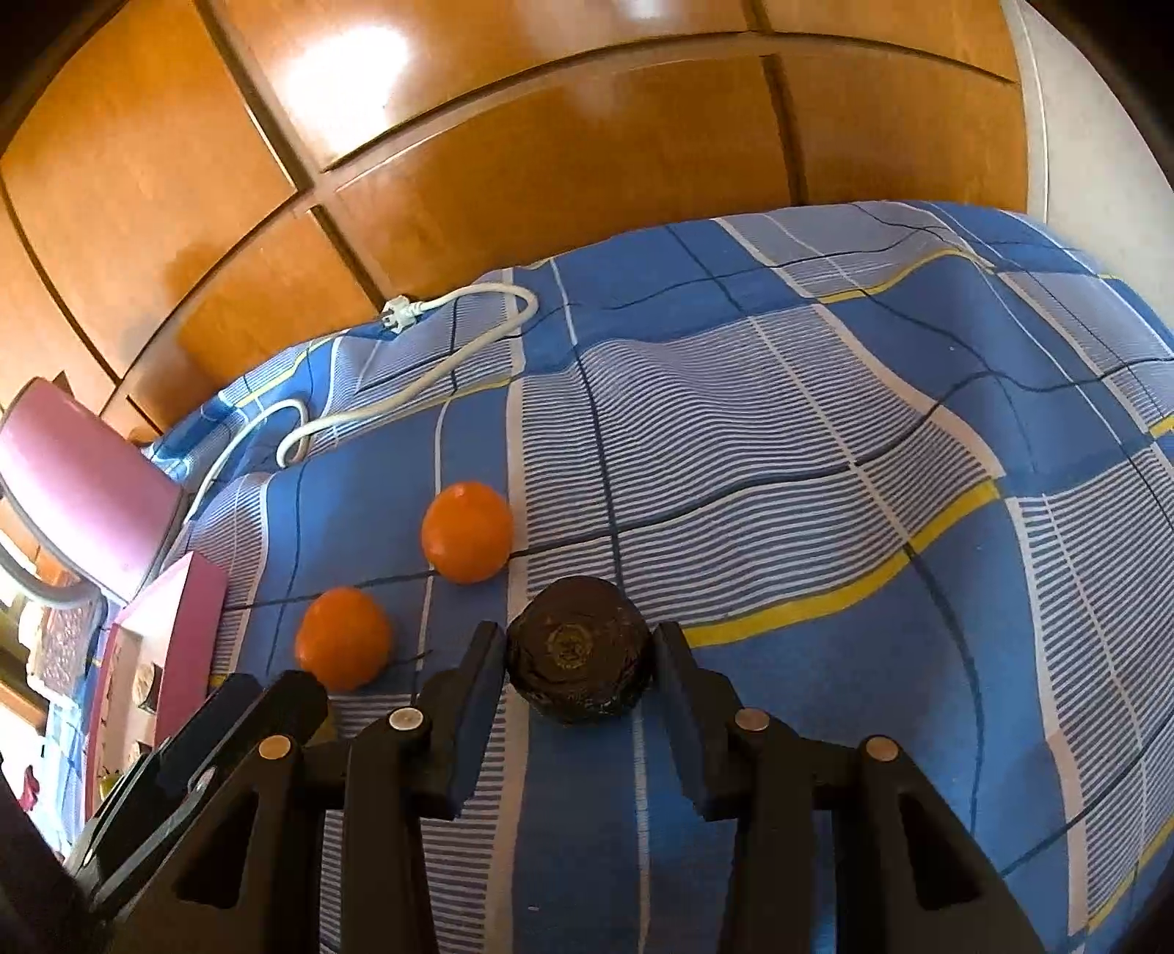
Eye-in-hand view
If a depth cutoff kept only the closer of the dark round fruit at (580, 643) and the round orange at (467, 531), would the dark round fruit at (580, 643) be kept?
Yes.
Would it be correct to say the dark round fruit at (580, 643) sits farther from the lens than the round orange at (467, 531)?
No.
